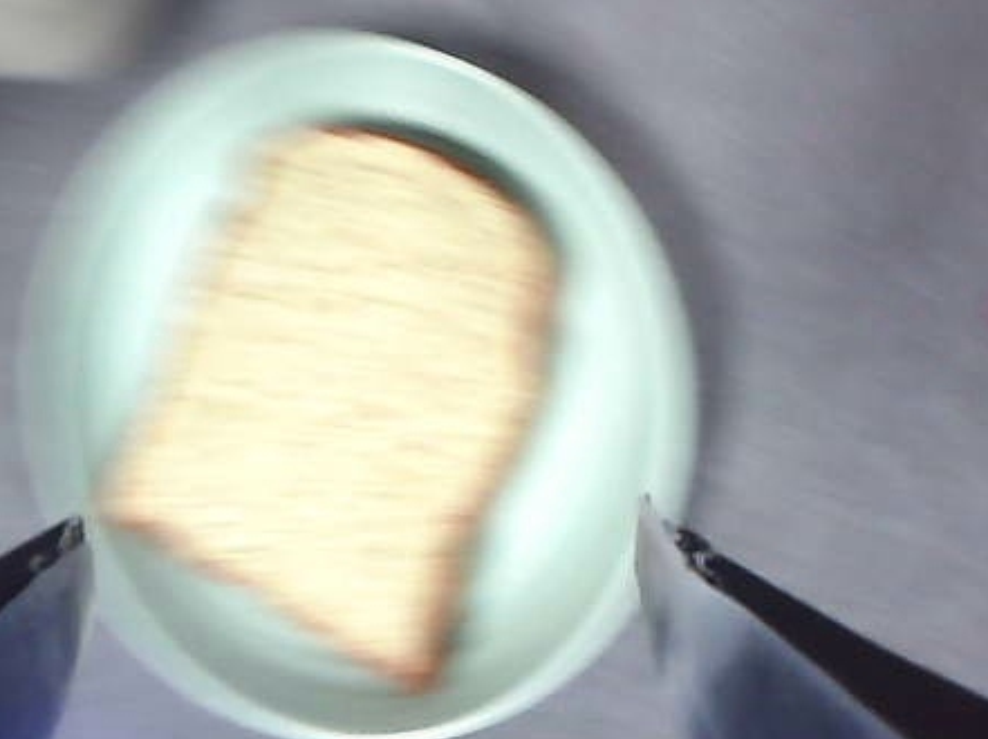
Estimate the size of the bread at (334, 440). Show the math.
True size ≈ 13.5 cm
Edge pixels: (261, 592), (464, 171)
Size in pixels = √((464 - 261)² + (592 - 171)²) = 467 px
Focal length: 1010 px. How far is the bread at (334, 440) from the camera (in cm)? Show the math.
Depth = focal length × true size / size in pixels = 1010 × 13.5 / 467 = 29.2 cm
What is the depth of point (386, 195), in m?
0.29
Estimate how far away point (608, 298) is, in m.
0.28
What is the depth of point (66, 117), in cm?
35.9
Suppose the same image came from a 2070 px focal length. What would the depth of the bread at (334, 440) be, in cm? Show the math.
Depth = focal length × true size / size in pixels = 2070 × 13.5 / 467 = 59.8 cm
